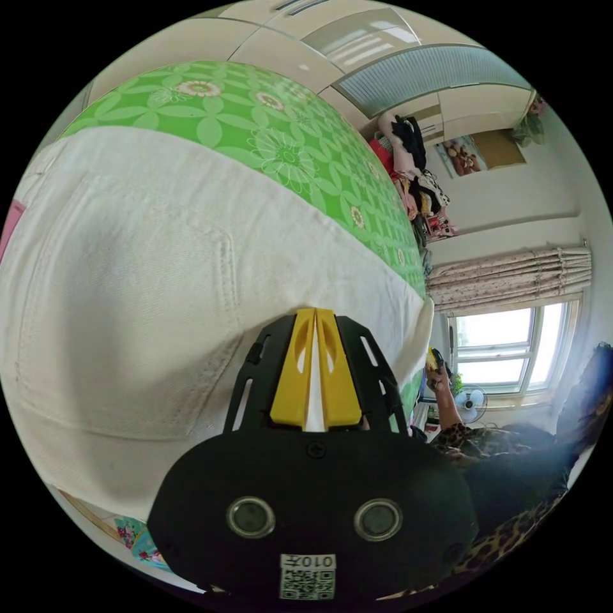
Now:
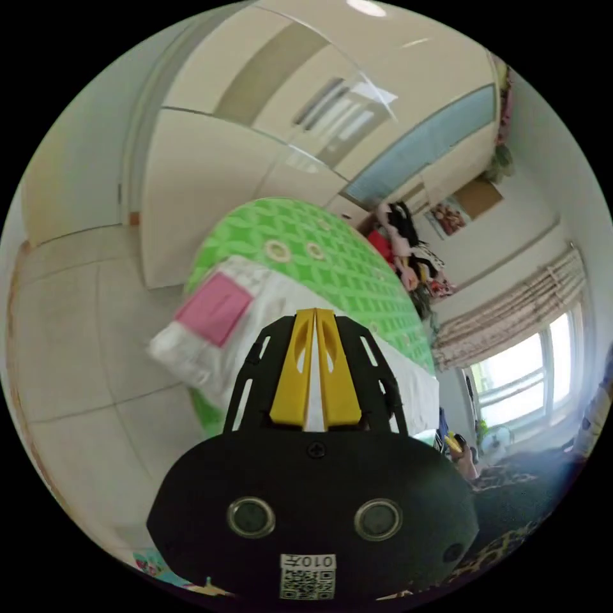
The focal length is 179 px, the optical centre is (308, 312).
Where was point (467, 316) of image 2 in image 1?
[463, 264]
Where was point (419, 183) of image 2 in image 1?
[434, 105]
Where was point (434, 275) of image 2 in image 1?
[436, 210]
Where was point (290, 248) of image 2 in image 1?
[223, 87]
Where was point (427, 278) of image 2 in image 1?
[428, 212]
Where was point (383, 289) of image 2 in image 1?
[377, 186]
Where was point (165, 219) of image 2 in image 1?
out of view
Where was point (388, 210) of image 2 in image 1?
[394, 120]
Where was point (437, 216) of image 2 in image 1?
[449, 153]
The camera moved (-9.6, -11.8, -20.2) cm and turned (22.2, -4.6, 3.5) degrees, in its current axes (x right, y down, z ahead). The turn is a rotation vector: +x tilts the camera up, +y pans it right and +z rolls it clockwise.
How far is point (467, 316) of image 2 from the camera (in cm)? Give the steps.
Same point in image 1: (463, 264)
Lens distortion: too large to triangulate
Depth by eye: about 176.8 cm
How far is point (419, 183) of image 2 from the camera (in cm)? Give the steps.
Same point in image 1: (434, 105)
Lens distortion: too large to triangulate
Depth by eye: about 116.5 cm
